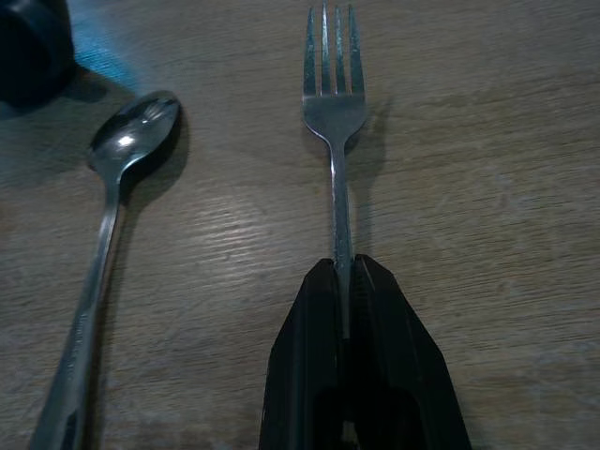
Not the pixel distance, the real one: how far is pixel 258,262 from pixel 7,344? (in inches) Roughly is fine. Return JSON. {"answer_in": 3}
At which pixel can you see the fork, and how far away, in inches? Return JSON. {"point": [336, 112], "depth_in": 5}
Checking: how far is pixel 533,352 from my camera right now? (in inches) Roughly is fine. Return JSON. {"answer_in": 4}
